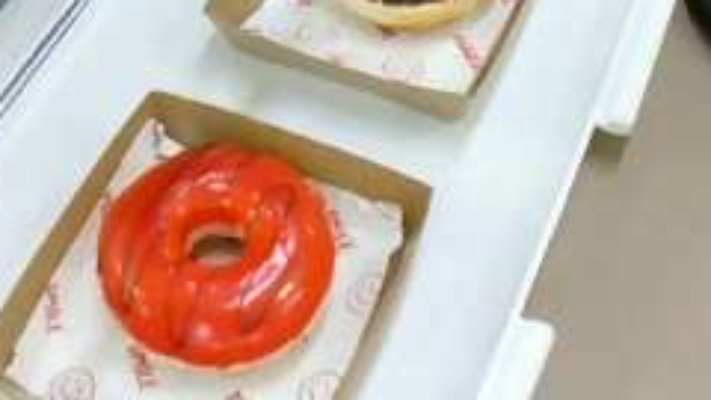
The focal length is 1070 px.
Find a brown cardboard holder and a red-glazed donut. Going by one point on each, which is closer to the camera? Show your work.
Brown cardboard holder: pixel (199, 122), depth ~ 44.9 cm
Red-glazed donut: pixel (205, 315), depth ~ 39.0 cm
Depths: 39.0 < 44.9
Answer: red-glazed donut
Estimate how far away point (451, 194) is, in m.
0.454
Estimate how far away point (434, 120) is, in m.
0.474
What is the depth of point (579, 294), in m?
0.432
